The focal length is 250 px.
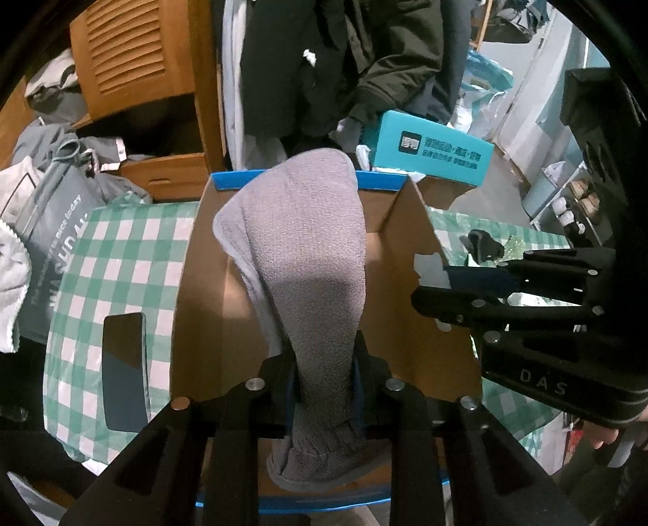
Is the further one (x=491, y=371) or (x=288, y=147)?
(x=288, y=147)

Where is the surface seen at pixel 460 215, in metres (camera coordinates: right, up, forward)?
(0.244, 0.102, 0.383)

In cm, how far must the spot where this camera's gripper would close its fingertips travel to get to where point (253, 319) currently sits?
16.6

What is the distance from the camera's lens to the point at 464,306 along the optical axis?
0.106m

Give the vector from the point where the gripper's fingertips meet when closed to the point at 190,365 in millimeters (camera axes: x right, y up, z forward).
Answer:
(-107, -41, 41)

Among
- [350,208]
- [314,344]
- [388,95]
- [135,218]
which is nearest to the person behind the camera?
[314,344]

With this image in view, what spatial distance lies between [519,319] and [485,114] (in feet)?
2.144

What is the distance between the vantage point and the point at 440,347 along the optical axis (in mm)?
207

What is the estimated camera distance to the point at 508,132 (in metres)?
1.236

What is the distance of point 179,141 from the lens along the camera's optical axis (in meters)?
0.714

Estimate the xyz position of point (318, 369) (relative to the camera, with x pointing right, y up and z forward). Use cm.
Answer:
(-0.1, -3.8, 9.2)

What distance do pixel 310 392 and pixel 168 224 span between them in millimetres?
342

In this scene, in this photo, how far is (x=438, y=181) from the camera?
56.0 cm

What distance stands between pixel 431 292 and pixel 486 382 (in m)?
0.255

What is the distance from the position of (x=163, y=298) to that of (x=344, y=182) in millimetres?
274

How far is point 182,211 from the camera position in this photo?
329mm

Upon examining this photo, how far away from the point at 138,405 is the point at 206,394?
123mm

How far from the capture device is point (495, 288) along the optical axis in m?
0.120

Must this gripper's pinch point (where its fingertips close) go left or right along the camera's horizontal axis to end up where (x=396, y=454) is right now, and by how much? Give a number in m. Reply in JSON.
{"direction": "right", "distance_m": 0.019}

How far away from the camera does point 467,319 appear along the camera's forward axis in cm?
10.1

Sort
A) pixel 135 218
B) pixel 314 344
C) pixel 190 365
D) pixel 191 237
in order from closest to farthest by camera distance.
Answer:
pixel 314 344, pixel 190 365, pixel 191 237, pixel 135 218

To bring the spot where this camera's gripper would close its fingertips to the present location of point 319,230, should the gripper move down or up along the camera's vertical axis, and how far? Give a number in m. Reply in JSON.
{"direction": "up", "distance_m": 0.055}

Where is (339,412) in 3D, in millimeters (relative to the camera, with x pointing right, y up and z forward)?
(8, -60, 95)

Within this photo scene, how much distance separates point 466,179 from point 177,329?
0.686m

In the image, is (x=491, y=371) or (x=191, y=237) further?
(x=191, y=237)

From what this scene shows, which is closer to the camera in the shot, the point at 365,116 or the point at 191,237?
the point at 191,237

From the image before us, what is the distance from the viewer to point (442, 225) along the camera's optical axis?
371 millimetres
